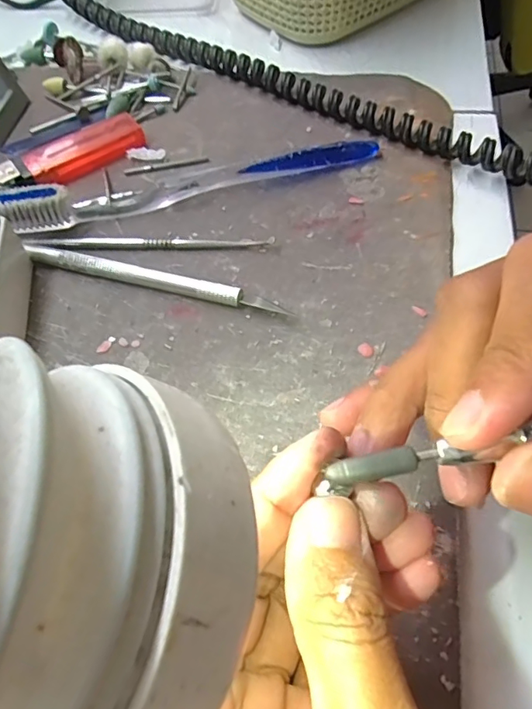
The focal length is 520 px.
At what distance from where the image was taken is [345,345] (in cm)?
20.9

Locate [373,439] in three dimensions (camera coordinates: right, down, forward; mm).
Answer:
(27, 21, 129)

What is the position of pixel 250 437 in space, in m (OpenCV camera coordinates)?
(-0.006, 0.031, 0.189)

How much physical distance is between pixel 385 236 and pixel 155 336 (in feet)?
0.372

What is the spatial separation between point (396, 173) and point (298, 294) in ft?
0.296

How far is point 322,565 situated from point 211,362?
11.4 cm

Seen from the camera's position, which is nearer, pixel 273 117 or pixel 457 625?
pixel 457 625

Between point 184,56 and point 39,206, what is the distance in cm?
15.9

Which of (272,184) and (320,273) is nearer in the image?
(320,273)

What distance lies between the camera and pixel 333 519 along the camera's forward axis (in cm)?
11.3

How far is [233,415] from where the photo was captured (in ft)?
0.639

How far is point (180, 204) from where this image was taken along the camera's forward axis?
10.21 inches

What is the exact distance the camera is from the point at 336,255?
0.770 ft

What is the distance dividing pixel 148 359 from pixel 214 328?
3.0 cm

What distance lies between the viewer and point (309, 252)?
0.237 meters

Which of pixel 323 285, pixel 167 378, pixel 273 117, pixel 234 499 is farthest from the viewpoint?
pixel 273 117

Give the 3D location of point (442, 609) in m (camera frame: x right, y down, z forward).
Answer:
(0.053, 0.077, 0.154)

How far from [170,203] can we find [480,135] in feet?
0.596

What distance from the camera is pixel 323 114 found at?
11.38 inches

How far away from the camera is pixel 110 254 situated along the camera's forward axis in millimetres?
244

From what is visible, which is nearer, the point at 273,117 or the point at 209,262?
the point at 209,262

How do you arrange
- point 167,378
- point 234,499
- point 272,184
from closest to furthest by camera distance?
point 234,499 < point 167,378 < point 272,184

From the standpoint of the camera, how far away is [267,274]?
23.2cm
